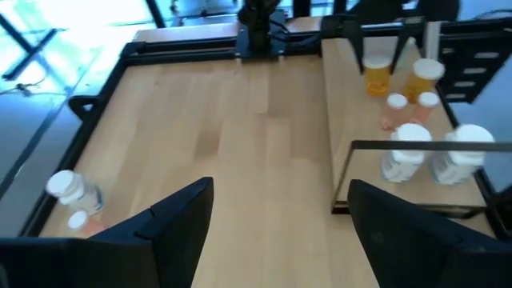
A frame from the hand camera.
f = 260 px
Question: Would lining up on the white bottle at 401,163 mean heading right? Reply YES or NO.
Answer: YES

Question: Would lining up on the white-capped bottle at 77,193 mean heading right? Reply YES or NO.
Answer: NO

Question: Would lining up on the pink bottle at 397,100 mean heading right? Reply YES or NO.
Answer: YES

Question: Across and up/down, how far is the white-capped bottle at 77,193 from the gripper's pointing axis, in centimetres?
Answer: left 29.6 centimetres and down 15.1 centimetres

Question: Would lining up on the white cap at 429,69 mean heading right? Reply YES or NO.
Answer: YES

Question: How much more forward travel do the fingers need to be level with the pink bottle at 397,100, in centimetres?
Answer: ~29.4 centimetres

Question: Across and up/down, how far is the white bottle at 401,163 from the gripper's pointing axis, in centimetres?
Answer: right 17.7 centimetres and down 8.1 centimetres

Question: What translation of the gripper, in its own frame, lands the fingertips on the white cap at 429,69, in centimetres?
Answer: right 26.8 centimetres, up 3.1 centimetres and forward 34.1 centimetres

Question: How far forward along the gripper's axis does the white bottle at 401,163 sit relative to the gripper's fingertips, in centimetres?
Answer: ~21.5 centimetres

